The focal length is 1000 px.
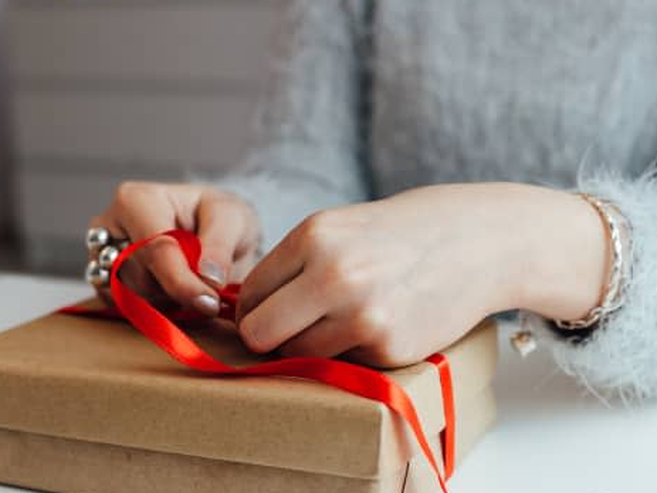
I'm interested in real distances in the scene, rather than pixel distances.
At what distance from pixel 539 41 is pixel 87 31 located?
2695mm

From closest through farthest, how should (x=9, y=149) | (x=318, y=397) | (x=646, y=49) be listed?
1. (x=318, y=397)
2. (x=646, y=49)
3. (x=9, y=149)

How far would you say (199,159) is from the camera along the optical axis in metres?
3.26

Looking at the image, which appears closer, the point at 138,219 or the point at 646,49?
the point at 138,219

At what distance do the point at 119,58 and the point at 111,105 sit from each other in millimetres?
157

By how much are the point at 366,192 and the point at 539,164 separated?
0.18 m

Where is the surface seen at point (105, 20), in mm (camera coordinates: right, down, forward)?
(-709, -720, 3284)

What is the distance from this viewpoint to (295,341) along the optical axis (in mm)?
454

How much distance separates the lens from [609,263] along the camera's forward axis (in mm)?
527

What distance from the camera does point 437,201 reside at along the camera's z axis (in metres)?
0.48

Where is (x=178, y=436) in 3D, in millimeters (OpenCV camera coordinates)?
(-62, 79, 419)

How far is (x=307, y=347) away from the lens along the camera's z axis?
450 millimetres

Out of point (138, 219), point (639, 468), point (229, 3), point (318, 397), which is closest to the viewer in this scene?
point (318, 397)

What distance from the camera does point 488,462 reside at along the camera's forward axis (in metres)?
0.49

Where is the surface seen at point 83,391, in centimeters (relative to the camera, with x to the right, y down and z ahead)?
(-10, 6, 44)

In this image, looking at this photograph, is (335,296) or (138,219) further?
(138,219)

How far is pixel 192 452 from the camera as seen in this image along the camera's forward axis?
0.42 meters

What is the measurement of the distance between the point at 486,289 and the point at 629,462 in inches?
4.5

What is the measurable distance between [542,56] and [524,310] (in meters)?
0.38

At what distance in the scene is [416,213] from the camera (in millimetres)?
471

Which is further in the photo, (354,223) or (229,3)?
(229,3)

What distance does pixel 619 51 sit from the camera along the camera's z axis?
82 centimetres

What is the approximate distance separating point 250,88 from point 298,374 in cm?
280
